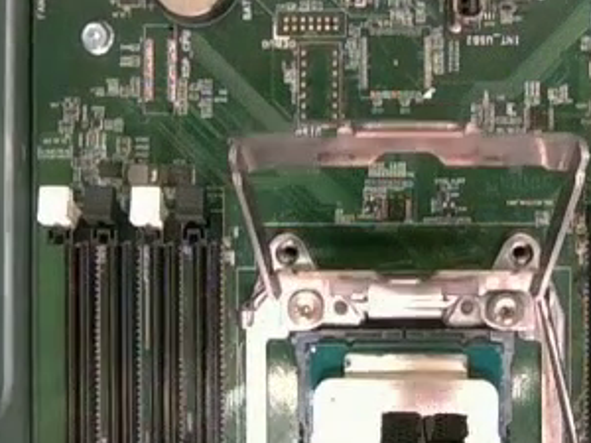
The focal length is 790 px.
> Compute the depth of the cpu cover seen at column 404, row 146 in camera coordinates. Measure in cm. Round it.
18
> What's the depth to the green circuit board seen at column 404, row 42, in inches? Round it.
7
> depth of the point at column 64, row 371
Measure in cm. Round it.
20
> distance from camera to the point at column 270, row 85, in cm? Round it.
19
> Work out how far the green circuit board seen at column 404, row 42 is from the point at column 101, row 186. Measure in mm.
77
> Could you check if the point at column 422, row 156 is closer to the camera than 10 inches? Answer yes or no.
yes
